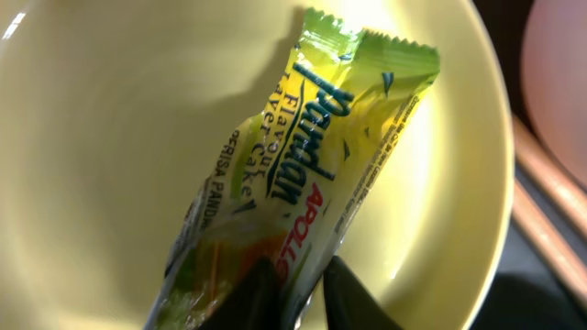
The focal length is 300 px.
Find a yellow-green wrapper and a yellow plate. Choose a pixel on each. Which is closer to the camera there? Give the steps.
Yellow-green wrapper: pixel (303, 159), depth ~ 8.1 cm
Yellow plate: pixel (135, 76), depth ~ 10.6 cm
Comparison: 8.1 < 10.6
Closer to the camera: yellow-green wrapper
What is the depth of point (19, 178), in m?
0.106
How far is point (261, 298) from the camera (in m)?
0.061
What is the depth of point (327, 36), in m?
0.086
